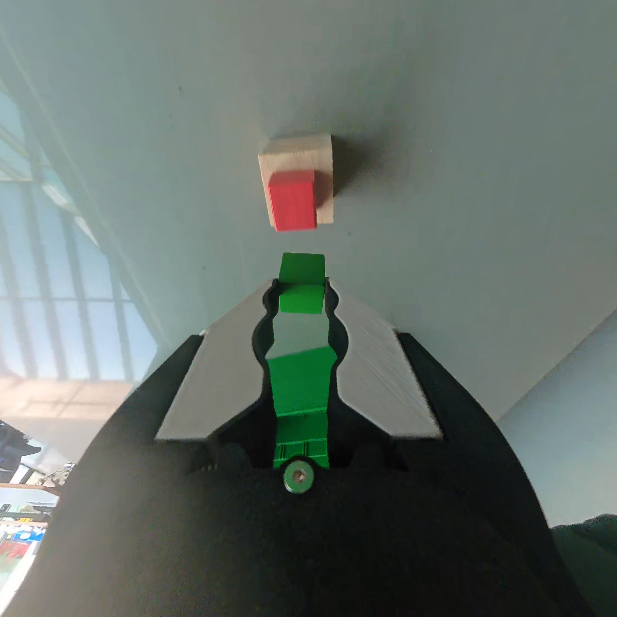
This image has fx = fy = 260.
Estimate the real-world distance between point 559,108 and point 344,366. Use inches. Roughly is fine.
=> 10 inches
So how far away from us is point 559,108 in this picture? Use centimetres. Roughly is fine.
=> 20 centimetres
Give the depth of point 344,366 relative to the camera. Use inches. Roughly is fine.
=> 3 inches
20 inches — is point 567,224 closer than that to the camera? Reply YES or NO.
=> YES
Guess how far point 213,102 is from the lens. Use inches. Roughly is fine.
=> 8 inches
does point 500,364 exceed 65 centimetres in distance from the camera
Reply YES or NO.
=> NO
